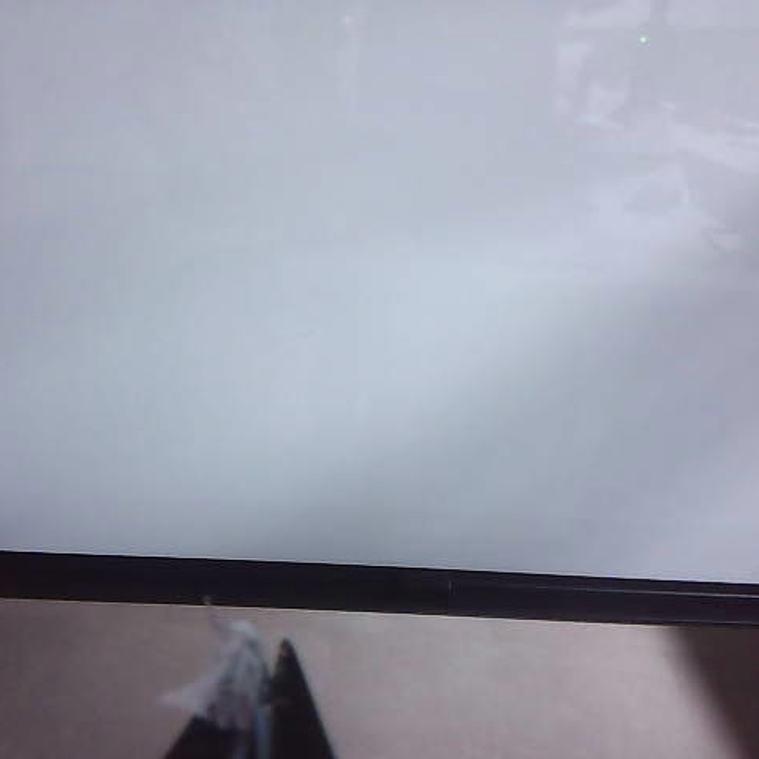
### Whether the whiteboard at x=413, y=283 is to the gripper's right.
Yep.

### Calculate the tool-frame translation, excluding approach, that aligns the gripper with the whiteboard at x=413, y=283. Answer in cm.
Shift 4.9 centimeters right and 6.1 centimeters down.

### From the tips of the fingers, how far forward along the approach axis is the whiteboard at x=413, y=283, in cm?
About 29.6 centimeters along the axis.

